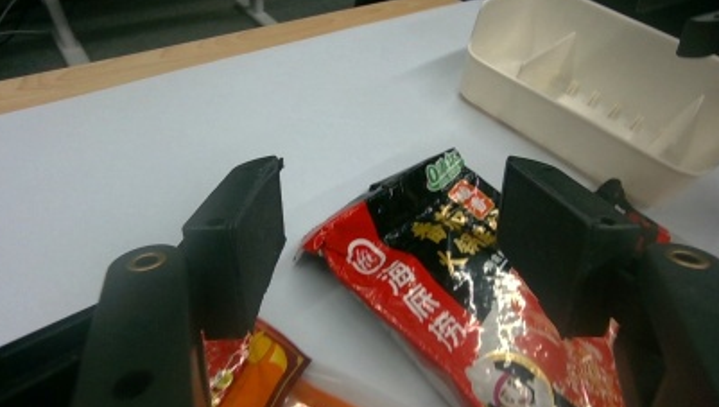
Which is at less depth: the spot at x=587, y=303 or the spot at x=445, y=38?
spot at x=587, y=303
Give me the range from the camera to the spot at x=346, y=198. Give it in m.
0.292
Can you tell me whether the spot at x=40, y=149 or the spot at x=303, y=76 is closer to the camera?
spot at x=40, y=149
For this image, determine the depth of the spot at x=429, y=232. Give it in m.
0.257
